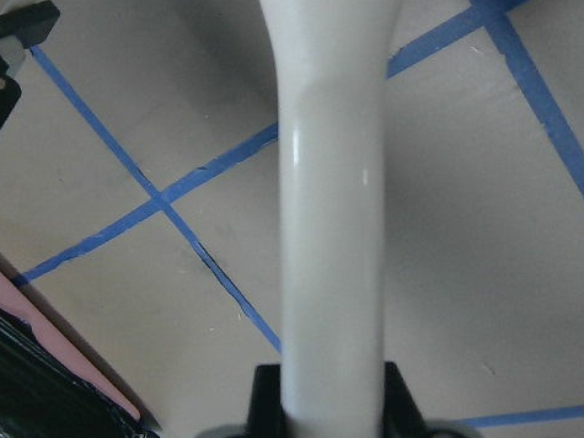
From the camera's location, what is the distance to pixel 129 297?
463mm

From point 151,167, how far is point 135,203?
0.128ft

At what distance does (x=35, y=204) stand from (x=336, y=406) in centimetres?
38.5

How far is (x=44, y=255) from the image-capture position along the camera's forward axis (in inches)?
18.84

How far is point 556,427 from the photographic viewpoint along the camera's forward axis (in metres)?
0.359

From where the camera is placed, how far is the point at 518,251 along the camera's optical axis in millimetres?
297

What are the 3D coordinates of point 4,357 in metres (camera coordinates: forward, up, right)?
(0.487, -0.118, -0.245)

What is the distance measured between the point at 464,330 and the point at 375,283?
0.788ft

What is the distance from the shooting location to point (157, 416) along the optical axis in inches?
22.25

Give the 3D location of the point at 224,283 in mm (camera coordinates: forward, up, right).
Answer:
(408, -46, -48)

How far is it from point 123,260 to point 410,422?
34.8cm

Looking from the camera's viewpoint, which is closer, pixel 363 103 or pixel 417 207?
pixel 363 103

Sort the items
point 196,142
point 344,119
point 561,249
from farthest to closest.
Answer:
point 196,142 > point 561,249 > point 344,119

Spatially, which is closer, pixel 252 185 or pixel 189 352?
pixel 252 185

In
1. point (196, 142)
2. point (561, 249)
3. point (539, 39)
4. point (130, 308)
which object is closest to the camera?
point (539, 39)

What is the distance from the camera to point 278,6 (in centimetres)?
11.8

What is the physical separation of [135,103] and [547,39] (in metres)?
0.227

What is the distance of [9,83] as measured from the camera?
0.621 feet

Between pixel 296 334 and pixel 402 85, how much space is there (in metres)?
0.178

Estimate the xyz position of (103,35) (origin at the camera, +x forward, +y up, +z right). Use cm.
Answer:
(32.1, 10.5, -10.8)

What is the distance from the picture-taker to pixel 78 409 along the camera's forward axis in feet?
1.687

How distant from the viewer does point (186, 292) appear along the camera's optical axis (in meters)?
0.430

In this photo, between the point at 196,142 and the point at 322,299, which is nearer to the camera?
the point at 322,299
